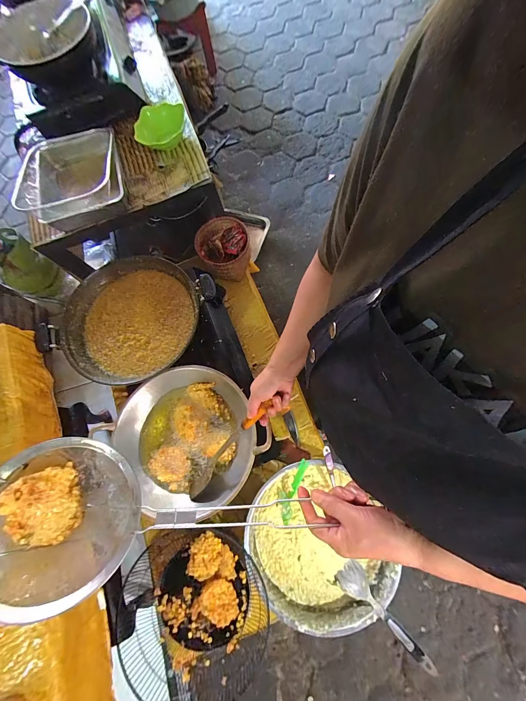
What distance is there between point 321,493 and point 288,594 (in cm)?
59.8

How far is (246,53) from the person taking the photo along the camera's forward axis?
1.858 meters

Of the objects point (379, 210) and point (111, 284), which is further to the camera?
point (111, 284)

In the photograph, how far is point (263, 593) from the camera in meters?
0.706

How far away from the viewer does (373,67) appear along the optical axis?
175.2 cm

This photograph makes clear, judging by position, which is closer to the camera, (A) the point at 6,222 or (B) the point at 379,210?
(B) the point at 379,210

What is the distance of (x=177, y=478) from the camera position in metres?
0.754

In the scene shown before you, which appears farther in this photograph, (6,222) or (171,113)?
(6,222)

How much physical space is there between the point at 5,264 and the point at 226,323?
108.2 centimetres

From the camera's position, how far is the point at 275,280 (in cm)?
142.6

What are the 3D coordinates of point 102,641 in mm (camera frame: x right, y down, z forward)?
(-352, 639, 628)

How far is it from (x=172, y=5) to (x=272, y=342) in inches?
80.27

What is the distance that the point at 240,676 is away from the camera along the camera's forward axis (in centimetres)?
98.3

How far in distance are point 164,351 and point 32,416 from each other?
1.124ft

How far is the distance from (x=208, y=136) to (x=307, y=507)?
70.91 inches

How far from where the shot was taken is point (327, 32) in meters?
1.875

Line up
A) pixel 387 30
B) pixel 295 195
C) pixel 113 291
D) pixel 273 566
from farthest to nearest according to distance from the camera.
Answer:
pixel 387 30, pixel 295 195, pixel 113 291, pixel 273 566

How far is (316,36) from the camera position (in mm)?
1873

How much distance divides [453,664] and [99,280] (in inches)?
68.56

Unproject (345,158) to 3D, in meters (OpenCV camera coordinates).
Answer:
(0.458, -1.072, 1.599)

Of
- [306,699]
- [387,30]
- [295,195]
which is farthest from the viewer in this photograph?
[387,30]

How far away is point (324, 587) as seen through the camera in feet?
2.453

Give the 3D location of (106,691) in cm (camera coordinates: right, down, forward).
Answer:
(-32.0, 69.7, 58.6)
